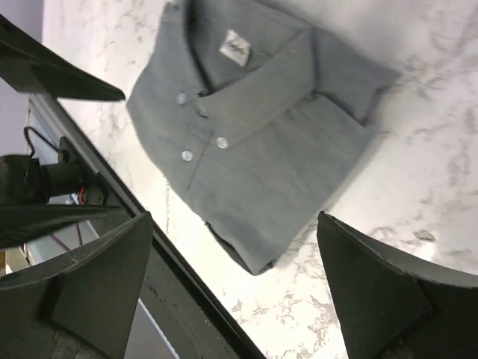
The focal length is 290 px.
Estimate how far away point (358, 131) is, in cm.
21.8
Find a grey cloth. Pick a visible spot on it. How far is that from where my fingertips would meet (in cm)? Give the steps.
Where the fingertips would meet: at (233, 221), depth ≈ 14.9 cm
Grey cloth: at (256, 141), depth ≈ 25.9 cm
Forward = object depth - fingertip depth = 25.9 - 14.9 = 11.0 cm
Right of the fingertips ≈ 1.9 cm
Down from the fingertips ≈ -5.5 cm
Total distance = √(forward² + right² + down²) = √(11.0² + 1.9² + (-5.5)²) = 12.4 cm
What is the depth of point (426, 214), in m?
0.21
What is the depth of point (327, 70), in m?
0.22
